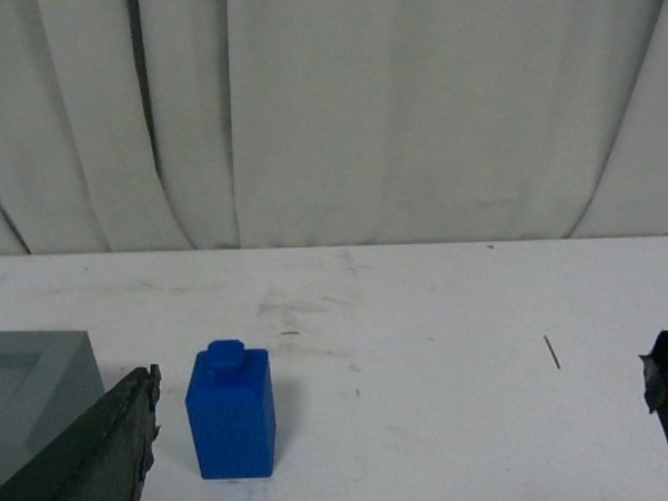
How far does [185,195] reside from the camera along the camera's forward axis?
0.569 meters

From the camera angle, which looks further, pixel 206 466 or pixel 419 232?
pixel 419 232

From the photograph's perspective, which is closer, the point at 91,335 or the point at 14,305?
the point at 91,335

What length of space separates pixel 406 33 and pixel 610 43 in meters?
0.171

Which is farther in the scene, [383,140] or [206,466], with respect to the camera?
[383,140]

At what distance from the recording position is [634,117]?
53.2 cm

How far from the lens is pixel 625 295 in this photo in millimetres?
538

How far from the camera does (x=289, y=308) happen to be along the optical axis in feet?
1.757

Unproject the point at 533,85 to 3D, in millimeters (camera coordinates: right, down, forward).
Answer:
(169, -140, 515)

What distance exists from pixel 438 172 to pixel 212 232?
8.89 inches

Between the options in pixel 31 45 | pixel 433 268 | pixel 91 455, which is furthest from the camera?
pixel 433 268

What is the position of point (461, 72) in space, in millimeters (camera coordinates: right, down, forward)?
(106, -148, 506)

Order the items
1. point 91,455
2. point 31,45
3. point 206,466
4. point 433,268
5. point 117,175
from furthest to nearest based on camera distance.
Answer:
1. point 433,268
2. point 117,175
3. point 31,45
4. point 206,466
5. point 91,455

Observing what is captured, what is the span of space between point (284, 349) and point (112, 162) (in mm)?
225

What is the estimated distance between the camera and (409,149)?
1.797ft

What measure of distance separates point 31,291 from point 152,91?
227 millimetres

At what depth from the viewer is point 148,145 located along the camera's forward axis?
525mm

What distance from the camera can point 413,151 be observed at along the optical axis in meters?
0.549

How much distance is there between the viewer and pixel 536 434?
0.413m

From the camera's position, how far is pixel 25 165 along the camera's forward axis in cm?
54.6

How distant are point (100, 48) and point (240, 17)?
0.112 meters

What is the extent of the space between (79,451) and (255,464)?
12.65 inches

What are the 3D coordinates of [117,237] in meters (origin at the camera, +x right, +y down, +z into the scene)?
(-0.214, -0.013, 0.601)
